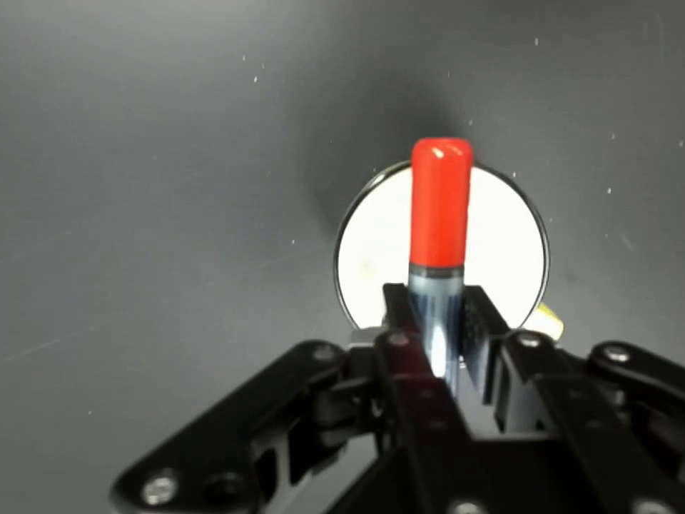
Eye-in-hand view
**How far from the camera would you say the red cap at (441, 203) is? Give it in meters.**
0.154 metres

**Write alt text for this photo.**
A black robot gripper holds a red-capped marker-like object above a round white container with a dark rim on a dark surface.

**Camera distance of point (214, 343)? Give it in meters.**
0.340 metres

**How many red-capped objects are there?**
Just one

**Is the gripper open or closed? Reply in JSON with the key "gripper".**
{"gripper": "closed"}

